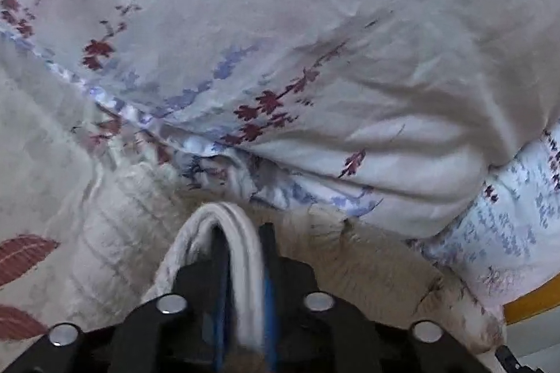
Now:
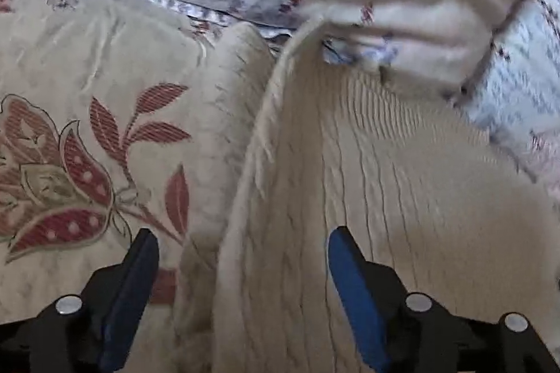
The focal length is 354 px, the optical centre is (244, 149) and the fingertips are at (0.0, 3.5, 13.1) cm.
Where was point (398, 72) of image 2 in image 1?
[365, 225]
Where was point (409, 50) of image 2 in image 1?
[390, 205]
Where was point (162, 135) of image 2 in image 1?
[8, 327]
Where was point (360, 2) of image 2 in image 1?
[348, 150]
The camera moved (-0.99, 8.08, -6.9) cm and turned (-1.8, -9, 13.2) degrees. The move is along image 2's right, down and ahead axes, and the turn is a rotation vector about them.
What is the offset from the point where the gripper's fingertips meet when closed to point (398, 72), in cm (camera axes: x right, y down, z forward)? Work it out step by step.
Same point in image 1: (365, 225)
Lens distortion: too large to triangulate
Estimated depth ≈ 25.9 cm
Right of the camera ≈ 12.3 cm
Down from the camera ≈ -6.2 cm
Offset = (right, down, depth) - fingertips = (12.3, -6.2, 25.9) - (0.0, 3.5, 13.1) = (12.3, -9.7, 12.8) cm
Would the fingertips close on that exact spot? no
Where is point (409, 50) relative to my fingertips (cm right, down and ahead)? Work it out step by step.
Same point in image 1: (390, 205)
Lens distortion: too large to triangulate
Estimated depth ≈ 24.6 cm
Right of the camera ≈ 12.8 cm
Down from the camera ≈ -7.8 cm
Offset = (right, down, depth) - fingertips = (12.8, -7.8, 24.6) - (0.0, 3.5, 13.1) = (12.8, -11.3, 11.5) cm
Would the fingertips close on that exact spot? no
